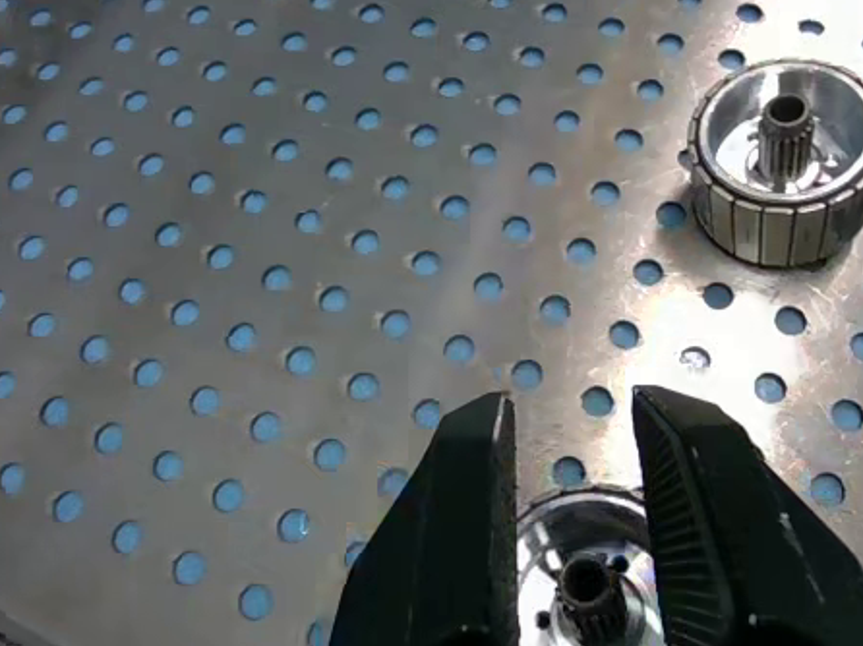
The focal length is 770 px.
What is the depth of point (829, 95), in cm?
15.4
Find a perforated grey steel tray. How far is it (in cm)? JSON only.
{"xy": [283, 146], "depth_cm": 19.6}
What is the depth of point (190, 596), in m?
0.151
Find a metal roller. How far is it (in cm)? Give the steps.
Pixel: (792, 136)
Endpoints: (790, 60), (790, 265)
Span in pixels = 265 − 60 = 205 px
Real span ≈ 4.3 cm
Distance = focal length × real span ÷ span in pixels = 770 × 4.3 ÷ 205 = 16.2 cm
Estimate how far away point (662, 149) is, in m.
0.181
